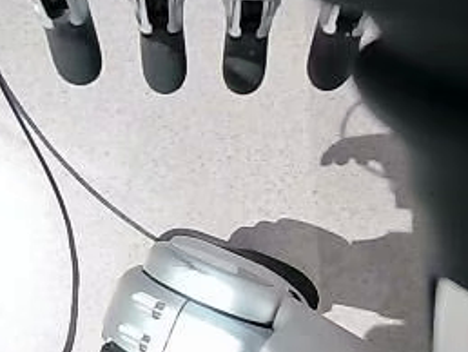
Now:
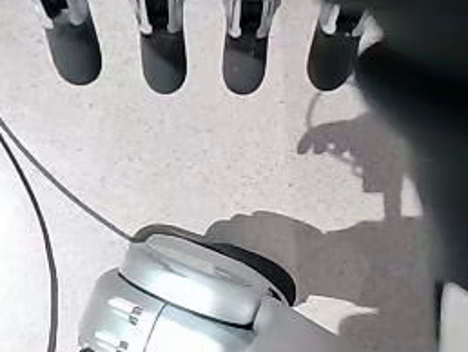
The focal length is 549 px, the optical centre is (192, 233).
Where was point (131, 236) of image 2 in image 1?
[156, 237]
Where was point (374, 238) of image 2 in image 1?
[400, 248]
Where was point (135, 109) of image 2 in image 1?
[161, 115]
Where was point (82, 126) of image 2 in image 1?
[110, 130]
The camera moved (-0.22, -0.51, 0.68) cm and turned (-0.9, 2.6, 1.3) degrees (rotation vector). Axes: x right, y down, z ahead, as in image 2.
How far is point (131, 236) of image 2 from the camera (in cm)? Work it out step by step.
Same point in image 1: (156, 237)
Lens distortion: small
Without the rotation = (156, 237) rotated by (0.9, -2.6, -1.3) degrees = (131, 229)
Disparity in y = 229 - 236 = -7 px, too small to triangulate
Depth ≈ 58.9 cm
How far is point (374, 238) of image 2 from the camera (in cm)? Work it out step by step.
Same point in image 1: (400, 248)
Lens distortion: small
Without the rotation = (400, 248) rotated by (0.9, -2.6, -1.3) degrees = (372, 235)
Disparity in y = 235 - 238 = -3 px, too small to triangulate
Depth ≈ 60.4 cm
